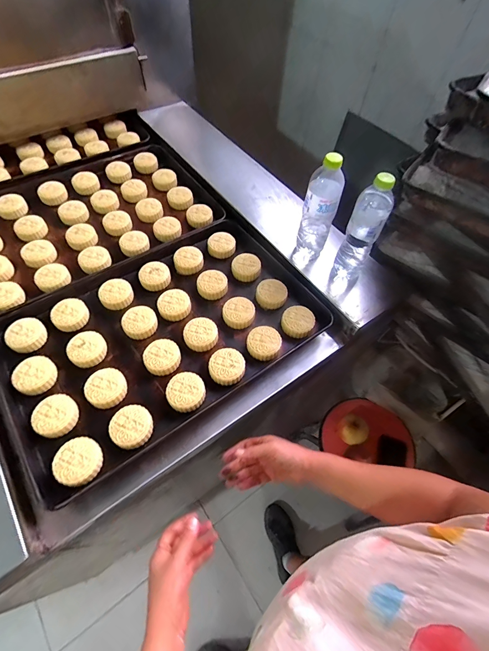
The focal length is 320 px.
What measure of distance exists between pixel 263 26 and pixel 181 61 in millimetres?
604

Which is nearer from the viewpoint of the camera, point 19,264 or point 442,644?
point 442,644

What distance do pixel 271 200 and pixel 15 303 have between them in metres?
0.648

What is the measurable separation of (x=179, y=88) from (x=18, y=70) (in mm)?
457

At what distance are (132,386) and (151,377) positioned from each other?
36 millimetres

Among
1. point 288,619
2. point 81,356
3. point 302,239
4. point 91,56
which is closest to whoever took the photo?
point 288,619

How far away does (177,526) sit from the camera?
0.493 m

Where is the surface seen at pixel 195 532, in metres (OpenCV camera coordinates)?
(-0.070, 0.296, 0.455)

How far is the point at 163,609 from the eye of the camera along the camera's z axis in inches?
15.31

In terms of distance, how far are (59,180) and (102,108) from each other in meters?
0.301

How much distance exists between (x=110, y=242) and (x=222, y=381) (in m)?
0.469

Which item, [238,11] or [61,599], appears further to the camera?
[238,11]

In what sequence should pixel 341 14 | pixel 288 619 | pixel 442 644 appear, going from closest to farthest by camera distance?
pixel 442 644 → pixel 288 619 → pixel 341 14

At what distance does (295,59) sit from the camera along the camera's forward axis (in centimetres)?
129.6

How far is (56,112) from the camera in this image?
0.902 m

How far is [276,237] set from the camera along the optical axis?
0.827 meters

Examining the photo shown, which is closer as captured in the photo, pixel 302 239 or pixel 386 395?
pixel 302 239

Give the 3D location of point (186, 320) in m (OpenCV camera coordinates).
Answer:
(-0.124, -0.011, 0.679)

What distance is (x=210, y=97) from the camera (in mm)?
1836

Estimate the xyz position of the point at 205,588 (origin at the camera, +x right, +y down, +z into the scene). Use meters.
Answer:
(-0.131, 0.898, 1.084)

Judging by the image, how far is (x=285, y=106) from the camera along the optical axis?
147.2 centimetres

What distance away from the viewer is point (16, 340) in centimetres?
60.6

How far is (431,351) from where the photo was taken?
0.839 metres
